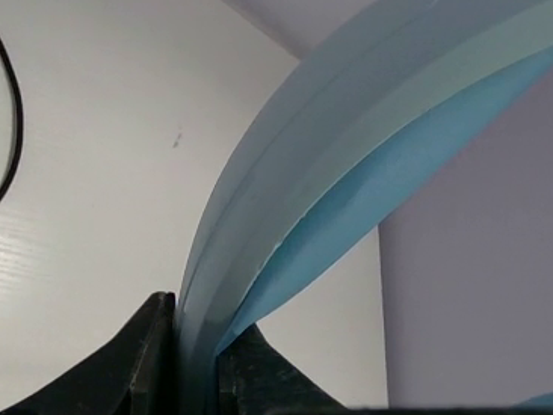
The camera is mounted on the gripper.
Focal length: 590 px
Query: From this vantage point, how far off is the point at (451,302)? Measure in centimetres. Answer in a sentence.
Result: The depth of the point at (451,302) is 85.1 centimetres.
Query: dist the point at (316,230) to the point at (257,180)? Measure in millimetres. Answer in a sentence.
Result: Between the point at (316,230) and the point at (257,180), the distance is 18 millimetres.
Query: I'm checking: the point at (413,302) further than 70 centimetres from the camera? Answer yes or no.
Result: Yes.
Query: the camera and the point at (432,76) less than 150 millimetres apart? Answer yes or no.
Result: Yes.
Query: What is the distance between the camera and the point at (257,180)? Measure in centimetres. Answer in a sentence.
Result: The point at (257,180) appears at a camera distance of 10.0 centimetres.
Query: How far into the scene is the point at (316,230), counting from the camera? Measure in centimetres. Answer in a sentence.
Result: The distance from the camera to the point at (316,230) is 11.1 centimetres.
